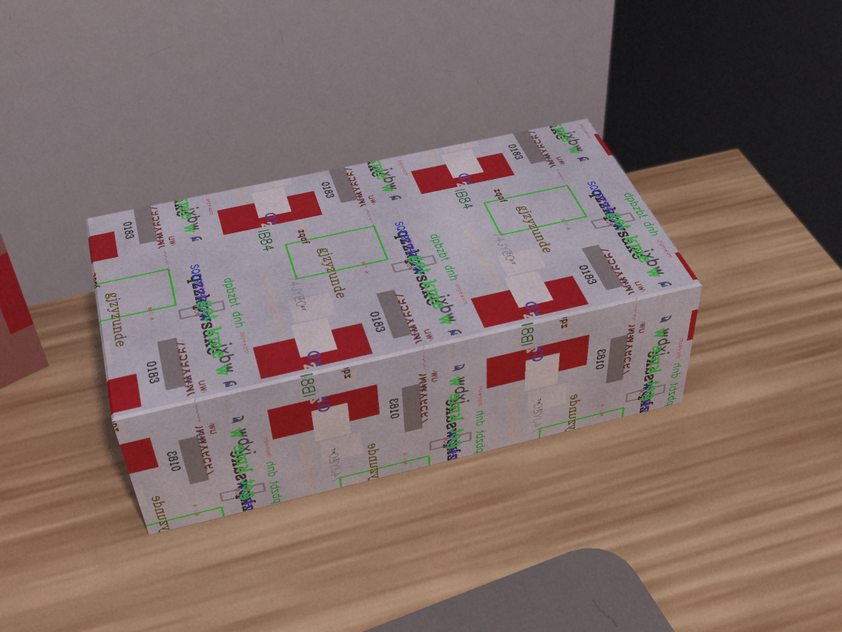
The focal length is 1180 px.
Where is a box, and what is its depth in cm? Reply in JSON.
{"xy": [383, 319], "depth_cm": 36.2}
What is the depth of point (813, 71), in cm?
214.9
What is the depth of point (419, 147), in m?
0.656
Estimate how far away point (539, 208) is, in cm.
39.8
